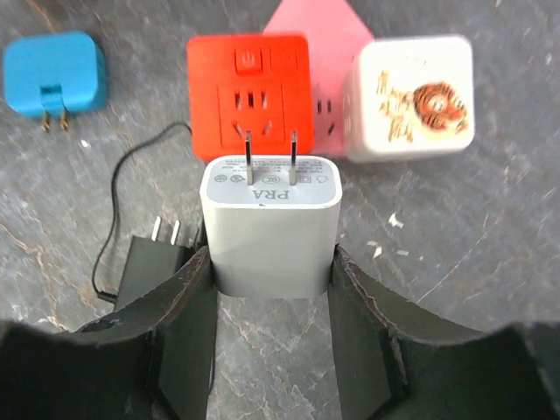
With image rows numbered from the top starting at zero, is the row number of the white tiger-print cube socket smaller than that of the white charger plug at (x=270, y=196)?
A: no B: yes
B
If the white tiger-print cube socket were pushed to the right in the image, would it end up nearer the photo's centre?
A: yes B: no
B
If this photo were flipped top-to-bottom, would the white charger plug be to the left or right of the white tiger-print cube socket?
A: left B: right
A
